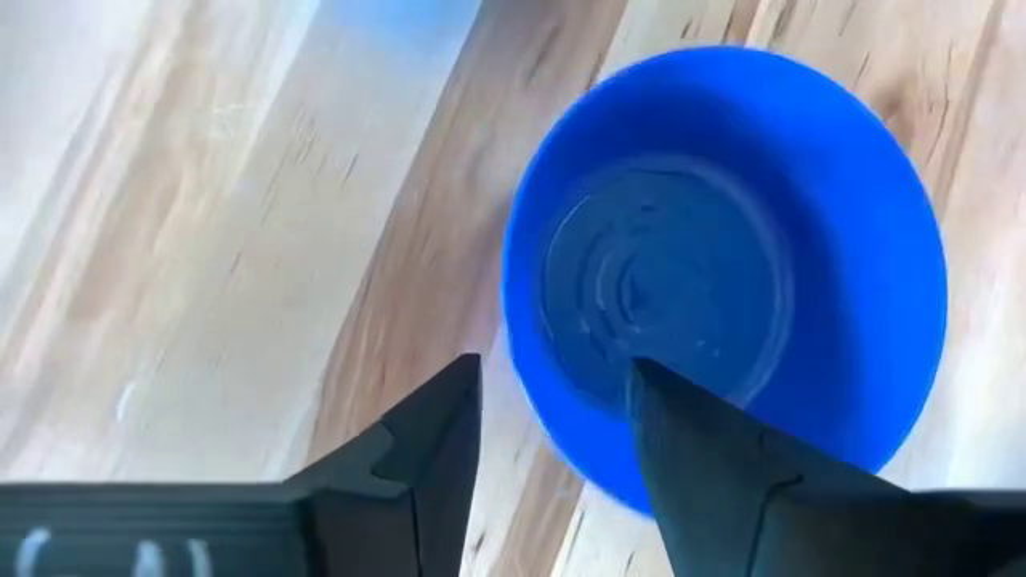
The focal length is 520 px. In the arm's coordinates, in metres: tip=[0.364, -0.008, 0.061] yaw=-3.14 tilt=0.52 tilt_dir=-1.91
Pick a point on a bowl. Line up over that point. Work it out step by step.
Bowl: at (738, 274)
Going straight down, the gripper lands at: (517, 377)
Error right in the image ≈ 0.069 m
Error up in the image ≈ 0.032 m
Image right, in the arm's axes = (cos(yaw), sin(yaw)) = (cos(-3.14), sin(-3.14)) = (-1.000, -0.002)
Image up, in the arm's axes = (-sin(yaw), cos(yaw)) = (0.002, -1.000)
Move = error right × image right + error up × image up = 0.069 × (-1.000, -0.002) + 0.032 × (0.002, -1.000) = (-0.069, -0.032) m
New position = tip + move = (0.364, -0.008) + (-0.069, -0.032) = (0.295, -0.040) m
Distance to move = √((-0.069)² + (-0.032)²) = 0.076 m
Lined up before the move (within 0.02 m)? 0.076 ≥ 0.02, so no
